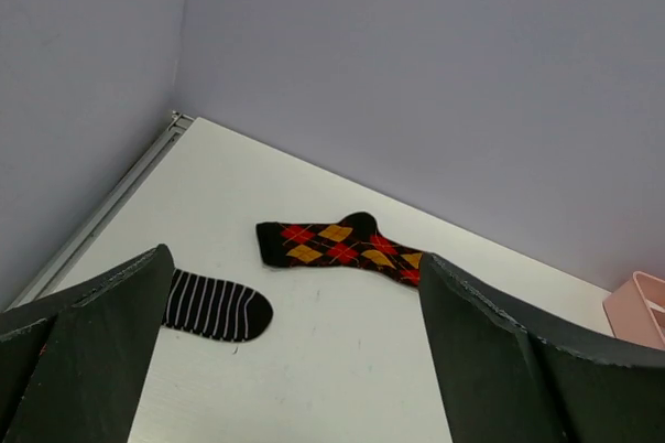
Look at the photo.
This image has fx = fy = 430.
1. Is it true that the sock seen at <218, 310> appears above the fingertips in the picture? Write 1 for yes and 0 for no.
0
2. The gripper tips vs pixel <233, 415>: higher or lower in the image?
higher
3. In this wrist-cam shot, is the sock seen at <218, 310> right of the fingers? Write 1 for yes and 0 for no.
0
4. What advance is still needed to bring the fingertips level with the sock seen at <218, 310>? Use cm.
16
